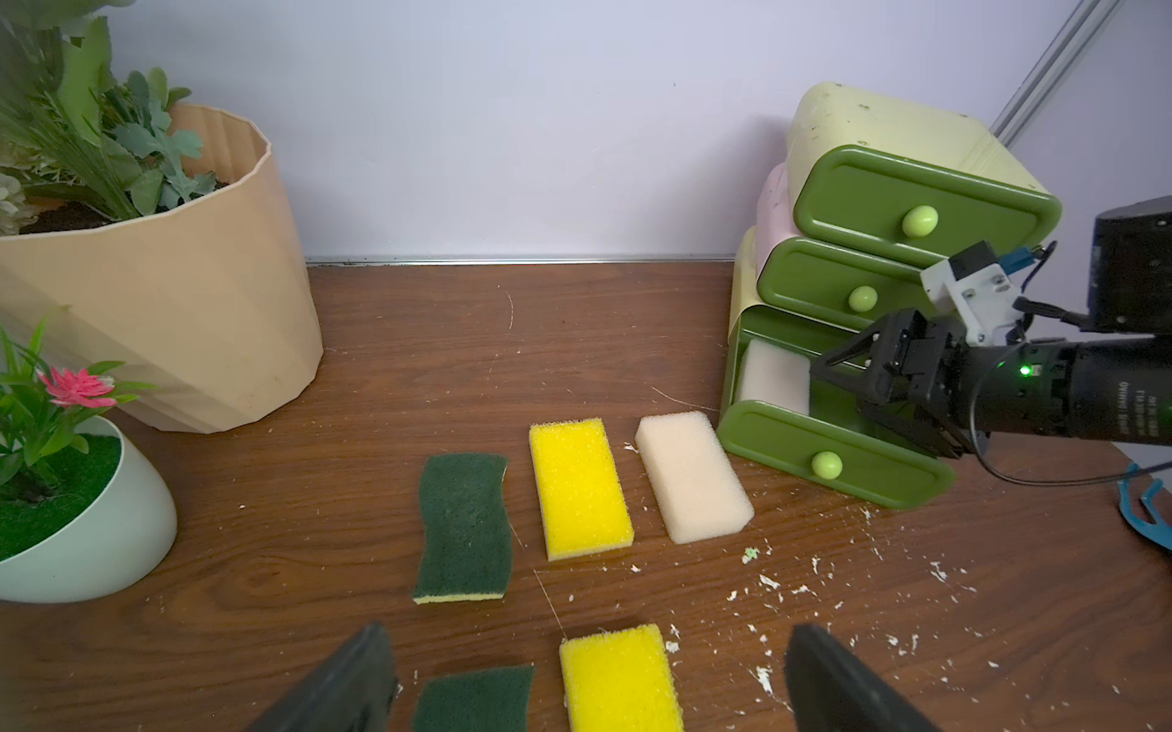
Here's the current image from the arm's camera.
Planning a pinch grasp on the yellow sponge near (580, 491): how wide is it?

approx. 0.069 m

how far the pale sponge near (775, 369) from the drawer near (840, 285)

approx. 0.099 m

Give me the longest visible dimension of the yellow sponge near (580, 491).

approx. 0.111 m

